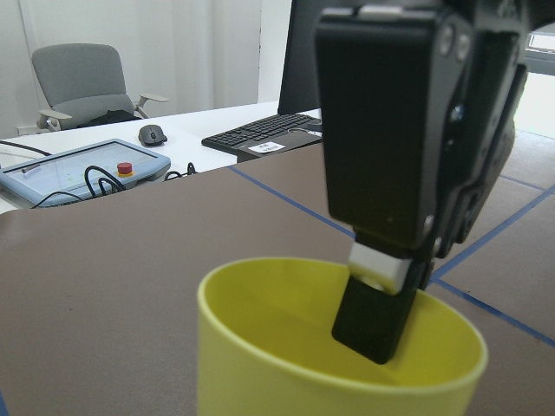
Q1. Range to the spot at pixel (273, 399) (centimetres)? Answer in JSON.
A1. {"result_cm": 9.8}

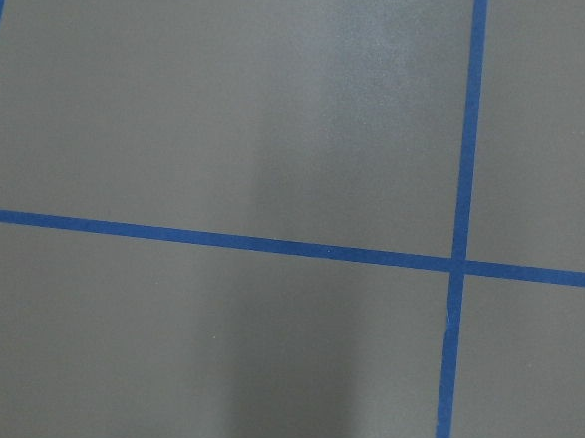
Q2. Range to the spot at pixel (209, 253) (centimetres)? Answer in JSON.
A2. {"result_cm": 34.9}

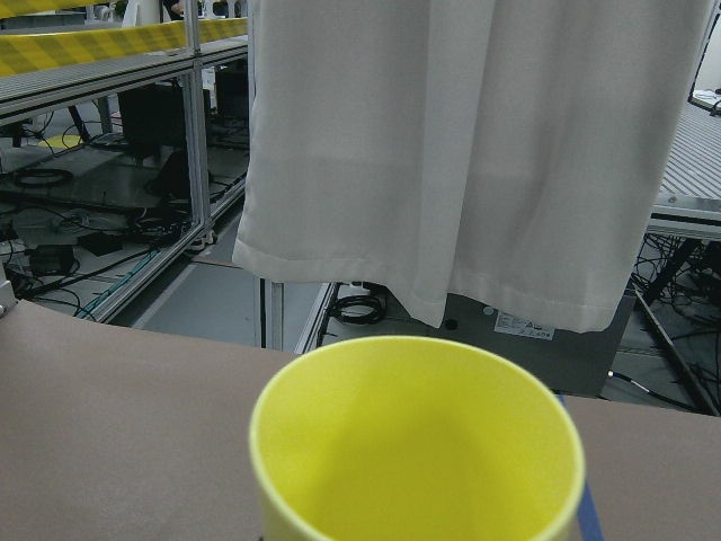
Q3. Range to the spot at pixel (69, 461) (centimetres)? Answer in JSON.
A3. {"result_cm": 27.3}

